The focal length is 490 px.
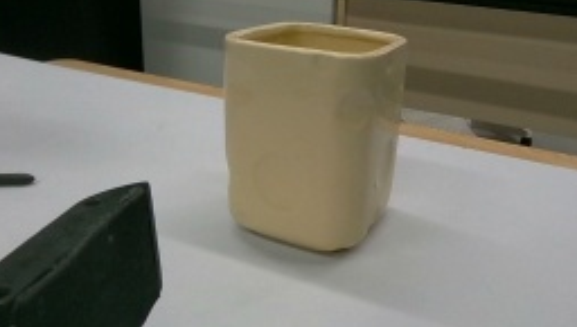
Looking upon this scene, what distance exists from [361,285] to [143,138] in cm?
24.7

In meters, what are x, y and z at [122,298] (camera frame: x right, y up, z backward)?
(-0.027, -0.022, -0.083)

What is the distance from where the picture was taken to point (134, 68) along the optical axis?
65.20 inches

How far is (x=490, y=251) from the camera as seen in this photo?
266 millimetres

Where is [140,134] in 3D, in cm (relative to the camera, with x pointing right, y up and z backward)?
(-12.2, 2.4, -42.6)

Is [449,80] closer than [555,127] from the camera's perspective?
No

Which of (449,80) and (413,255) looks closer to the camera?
(413,255)

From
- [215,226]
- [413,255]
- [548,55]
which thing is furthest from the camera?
[548,55]

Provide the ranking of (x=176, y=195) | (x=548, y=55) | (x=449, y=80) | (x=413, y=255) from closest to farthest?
(x=413, y=255), (x=176, y=195), (x=548, y=55), (x=449, y=80)

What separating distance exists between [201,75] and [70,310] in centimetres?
181.3

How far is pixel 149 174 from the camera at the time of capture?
35.3 cm

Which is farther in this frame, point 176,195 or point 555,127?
point 555,127

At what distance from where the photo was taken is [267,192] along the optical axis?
0.257m

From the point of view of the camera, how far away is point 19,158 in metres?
0.373

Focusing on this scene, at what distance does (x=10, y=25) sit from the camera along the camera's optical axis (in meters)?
1.475

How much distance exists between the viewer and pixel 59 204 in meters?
0.314

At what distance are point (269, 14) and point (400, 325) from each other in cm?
149.6

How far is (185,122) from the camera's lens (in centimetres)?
45.2

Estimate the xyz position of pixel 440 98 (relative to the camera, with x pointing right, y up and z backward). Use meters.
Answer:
(0.457, 0.196, -1.429)

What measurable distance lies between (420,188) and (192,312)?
185 millimetres

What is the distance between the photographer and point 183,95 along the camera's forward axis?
530mm

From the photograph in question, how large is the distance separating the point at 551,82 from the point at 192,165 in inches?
47.12

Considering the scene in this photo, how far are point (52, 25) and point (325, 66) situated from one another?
1533mm
